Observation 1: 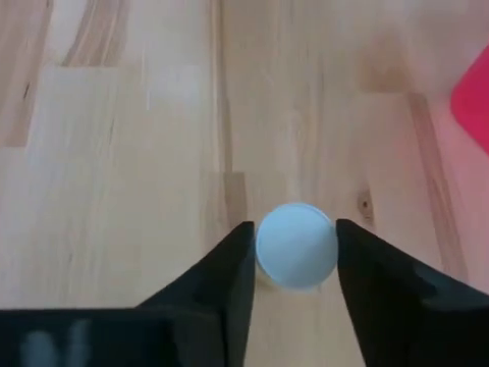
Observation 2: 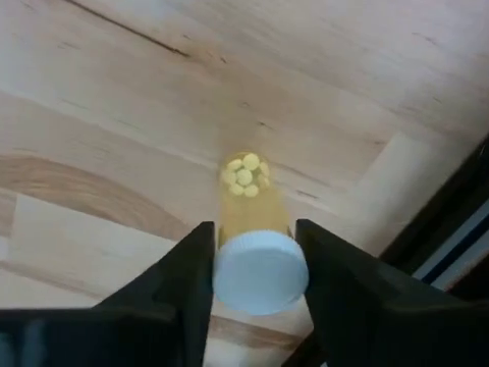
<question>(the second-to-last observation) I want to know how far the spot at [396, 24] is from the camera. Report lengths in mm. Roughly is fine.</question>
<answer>approx. 209 mm</answer>
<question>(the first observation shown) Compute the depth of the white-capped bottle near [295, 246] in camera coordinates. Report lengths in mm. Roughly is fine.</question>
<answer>approx. 102 mm</answer>
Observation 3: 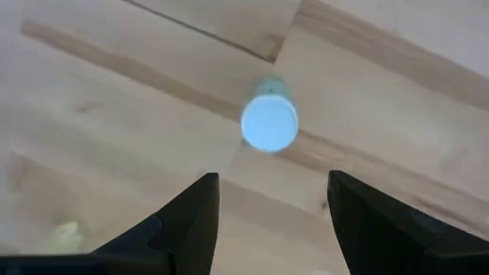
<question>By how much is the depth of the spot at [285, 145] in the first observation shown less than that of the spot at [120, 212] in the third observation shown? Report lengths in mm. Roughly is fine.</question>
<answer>62 mm</answer>
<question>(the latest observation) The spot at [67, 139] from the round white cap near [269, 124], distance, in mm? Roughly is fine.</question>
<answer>approx. 160 mm</answer>
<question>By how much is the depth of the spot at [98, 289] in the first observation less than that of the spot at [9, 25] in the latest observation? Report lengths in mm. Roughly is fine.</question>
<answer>45 mm</answer>
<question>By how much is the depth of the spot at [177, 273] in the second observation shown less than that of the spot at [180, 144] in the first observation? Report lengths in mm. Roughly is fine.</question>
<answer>108 mm</answer>
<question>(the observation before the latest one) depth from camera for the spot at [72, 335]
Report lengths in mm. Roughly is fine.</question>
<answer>approx. 34 mm</answer>
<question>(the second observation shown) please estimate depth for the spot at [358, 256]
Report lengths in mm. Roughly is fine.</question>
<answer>approx. 80 mm</answer>
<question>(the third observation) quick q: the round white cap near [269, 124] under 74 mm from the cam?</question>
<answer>no</answer>
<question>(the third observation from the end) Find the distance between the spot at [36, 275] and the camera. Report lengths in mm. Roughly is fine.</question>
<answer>approx. 156 mm</answer>
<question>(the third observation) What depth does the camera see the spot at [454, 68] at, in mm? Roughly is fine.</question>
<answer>approx. 183 mm</answer>
